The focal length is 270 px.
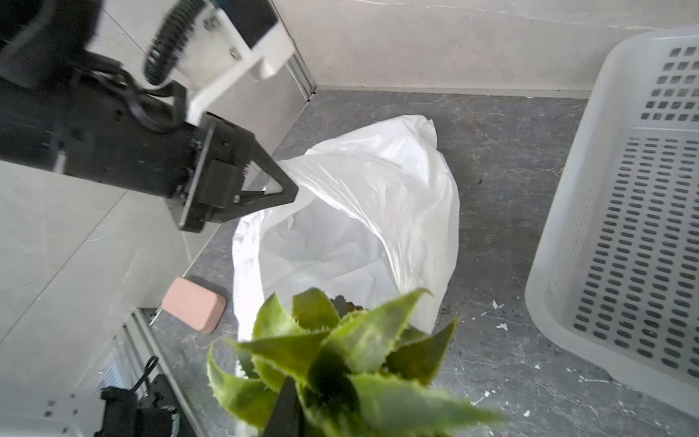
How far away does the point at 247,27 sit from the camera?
0.167m

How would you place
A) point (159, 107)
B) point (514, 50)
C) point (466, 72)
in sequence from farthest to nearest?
point (466, 72), point (514, 50), point (159, 107)

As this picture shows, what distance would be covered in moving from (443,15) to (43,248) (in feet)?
2.689

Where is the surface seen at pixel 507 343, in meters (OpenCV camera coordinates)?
(0.181, 0.135, 0.322)

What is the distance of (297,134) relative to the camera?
71.0 centimetres

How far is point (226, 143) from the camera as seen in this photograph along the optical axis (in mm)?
165

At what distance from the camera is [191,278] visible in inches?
23.85

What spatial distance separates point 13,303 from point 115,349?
19.8 centimetres

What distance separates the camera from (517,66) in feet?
1.566

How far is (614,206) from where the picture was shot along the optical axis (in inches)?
13.47

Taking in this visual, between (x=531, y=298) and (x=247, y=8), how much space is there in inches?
11.78

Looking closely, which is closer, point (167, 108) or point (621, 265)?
point (167, 108)

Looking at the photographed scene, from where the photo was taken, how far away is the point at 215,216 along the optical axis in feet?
0.609

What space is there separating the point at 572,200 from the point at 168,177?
0.346m

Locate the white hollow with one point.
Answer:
(341,240)

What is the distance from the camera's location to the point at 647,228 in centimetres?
31.9

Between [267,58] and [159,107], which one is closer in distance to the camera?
[159,107]

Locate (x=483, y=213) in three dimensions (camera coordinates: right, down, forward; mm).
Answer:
(194, -7, 408)
